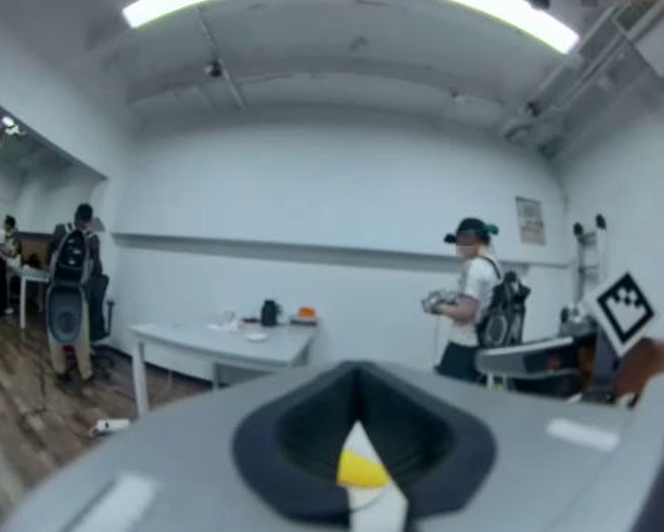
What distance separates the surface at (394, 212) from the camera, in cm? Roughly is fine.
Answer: approximately 191 cm
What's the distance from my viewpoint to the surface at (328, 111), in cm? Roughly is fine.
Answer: approximately 206 cm
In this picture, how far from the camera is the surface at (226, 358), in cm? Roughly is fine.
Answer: approximately 98 cm
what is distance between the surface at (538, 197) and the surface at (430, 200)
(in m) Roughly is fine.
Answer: approximately 1.51 m
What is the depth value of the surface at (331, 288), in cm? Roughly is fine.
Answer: approximately 195 cm
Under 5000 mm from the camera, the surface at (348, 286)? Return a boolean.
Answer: true
